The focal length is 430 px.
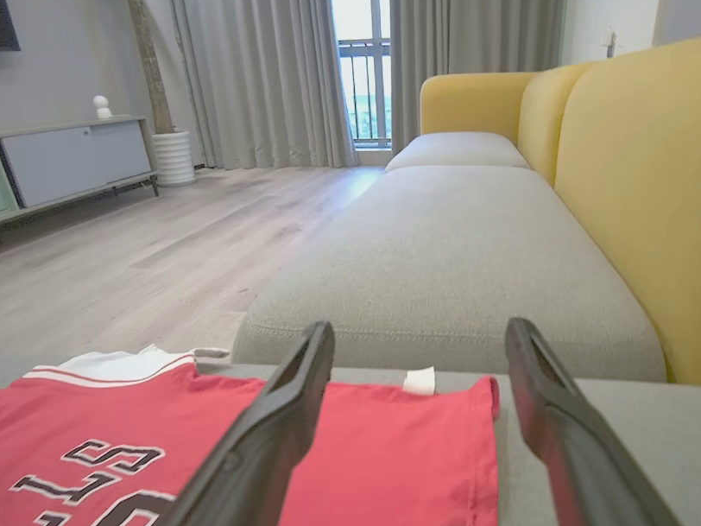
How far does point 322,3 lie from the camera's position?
331.7 cm

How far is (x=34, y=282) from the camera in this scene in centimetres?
172.8

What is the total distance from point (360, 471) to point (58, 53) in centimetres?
325.5

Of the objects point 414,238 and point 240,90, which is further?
point 240,90

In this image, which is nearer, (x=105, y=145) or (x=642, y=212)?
(x=642, y=212)

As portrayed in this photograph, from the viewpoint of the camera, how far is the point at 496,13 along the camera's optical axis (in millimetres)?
2993

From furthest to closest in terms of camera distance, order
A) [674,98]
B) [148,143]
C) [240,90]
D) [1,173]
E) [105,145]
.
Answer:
[240,90]
[148,143]
[105,145]
[1,173]
[674,98]

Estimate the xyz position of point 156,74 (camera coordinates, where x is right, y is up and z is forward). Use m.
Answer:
(-1.271, 1.244, 3.123)

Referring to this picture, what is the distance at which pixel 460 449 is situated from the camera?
0.260 meters

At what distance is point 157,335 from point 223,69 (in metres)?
3.004

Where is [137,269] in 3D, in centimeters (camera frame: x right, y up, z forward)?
(-80.0, -3.2, 174.5)

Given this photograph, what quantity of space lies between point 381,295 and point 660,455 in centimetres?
36.3

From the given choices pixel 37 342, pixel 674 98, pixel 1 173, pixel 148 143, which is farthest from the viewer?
pixel 148 143

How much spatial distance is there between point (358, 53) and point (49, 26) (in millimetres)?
1959

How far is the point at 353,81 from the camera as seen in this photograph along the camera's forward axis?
360.0 cm

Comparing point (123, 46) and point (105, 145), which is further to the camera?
point (123, 46)

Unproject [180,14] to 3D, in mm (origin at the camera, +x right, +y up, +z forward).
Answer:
(-1278, 1896, 3588)

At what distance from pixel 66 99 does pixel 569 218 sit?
2.980 metres

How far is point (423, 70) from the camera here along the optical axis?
10.725 feet

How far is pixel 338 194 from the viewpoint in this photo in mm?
2727

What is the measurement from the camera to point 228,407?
34.0 centimetres

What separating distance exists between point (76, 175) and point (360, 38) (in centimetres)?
222.6

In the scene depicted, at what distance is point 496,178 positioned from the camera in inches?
46.46
